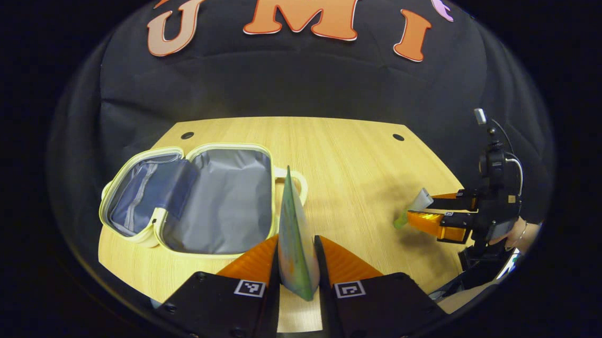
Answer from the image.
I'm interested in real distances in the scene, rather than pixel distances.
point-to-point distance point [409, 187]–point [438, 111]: 24.2 inches.
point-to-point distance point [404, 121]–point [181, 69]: 40.5 inches.
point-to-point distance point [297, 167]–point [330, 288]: 16.0 inches.
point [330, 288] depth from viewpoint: 2.6 inches.
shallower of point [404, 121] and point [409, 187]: Point [409, 187].
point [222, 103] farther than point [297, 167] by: 5.0 inches.
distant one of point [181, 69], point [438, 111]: Point [438, 111].
